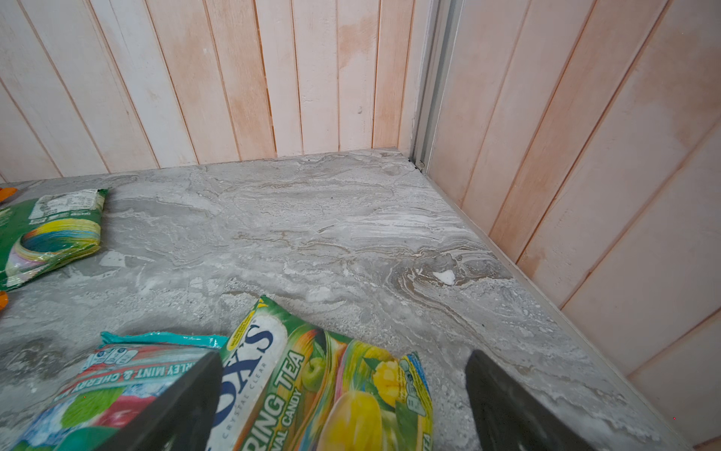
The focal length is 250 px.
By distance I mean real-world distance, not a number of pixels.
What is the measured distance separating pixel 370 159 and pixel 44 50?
48.4 centimetres

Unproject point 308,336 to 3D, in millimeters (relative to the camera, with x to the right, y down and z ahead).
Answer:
(-25, 78, 181)

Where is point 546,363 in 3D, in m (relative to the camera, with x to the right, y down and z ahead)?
(0.159, 0.104, 0.195)

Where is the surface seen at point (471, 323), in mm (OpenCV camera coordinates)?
(113, 84, 220)

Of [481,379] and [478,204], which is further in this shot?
[478,204]

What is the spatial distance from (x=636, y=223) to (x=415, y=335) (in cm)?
21.2

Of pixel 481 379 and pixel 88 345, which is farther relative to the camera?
pixel 88 345

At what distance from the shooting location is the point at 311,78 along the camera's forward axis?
42.1 cm

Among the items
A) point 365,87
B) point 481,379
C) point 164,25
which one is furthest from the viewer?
point 365,87

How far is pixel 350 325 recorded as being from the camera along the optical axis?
21.9 cm

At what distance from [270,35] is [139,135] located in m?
0.263

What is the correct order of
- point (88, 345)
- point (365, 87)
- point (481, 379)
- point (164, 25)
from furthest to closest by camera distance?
point (365, 87) > point (164, 25) > point (88, 345) > point (481, 379)

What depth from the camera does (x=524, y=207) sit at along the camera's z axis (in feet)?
1.045

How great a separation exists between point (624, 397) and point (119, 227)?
51.6 cm

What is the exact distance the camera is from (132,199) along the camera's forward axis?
0.369 metres

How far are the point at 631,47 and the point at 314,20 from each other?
0.363m

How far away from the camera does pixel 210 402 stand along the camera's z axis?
0.282 feet

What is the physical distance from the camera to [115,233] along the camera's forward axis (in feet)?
1.021

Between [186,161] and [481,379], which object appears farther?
[186,161]

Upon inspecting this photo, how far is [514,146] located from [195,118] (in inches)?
18.79

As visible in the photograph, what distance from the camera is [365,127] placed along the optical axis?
0.482 meters

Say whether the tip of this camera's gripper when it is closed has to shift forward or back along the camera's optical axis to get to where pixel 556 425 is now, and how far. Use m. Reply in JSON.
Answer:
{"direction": "back", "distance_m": 0.035}

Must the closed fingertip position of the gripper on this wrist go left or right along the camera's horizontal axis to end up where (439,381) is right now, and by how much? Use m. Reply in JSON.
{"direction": "right", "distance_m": 0.073}

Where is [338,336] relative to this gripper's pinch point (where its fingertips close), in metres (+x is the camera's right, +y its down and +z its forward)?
(-0.003, 0.033, 0.100)

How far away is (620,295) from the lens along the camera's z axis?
23.3 cm

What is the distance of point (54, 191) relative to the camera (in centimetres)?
38.4

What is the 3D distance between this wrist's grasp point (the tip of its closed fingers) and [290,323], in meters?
0.099
